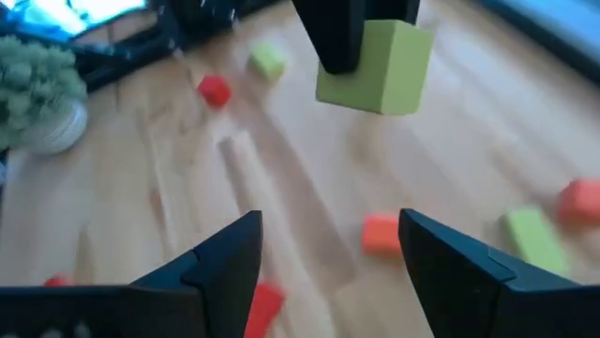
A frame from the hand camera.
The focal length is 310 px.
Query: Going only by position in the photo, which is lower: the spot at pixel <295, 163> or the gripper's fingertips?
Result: In the photo, the gripper's fingertips appear lower than the spot at pixel <295, 163>.
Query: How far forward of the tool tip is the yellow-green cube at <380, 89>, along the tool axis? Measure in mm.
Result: 24 mm.
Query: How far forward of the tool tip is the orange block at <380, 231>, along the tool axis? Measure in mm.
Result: 145 mm.
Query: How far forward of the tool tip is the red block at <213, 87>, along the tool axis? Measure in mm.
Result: 329 mm.
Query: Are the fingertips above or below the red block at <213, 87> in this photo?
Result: The fingertips appear below the red block at <213, 87> in the photo.
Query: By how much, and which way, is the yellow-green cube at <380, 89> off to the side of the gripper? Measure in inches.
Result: 0.7 in right to line up with the yellow-green cube at <380, 89>.
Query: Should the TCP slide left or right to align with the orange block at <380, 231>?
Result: It's right for the orange block at <380, 231>.
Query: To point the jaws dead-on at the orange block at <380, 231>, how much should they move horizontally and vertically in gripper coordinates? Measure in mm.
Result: To line the gripper up with the orange block at <380, 231> in its own frame, it should move 56 mm right and 94 mm down.
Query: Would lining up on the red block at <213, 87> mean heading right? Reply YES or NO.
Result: NO
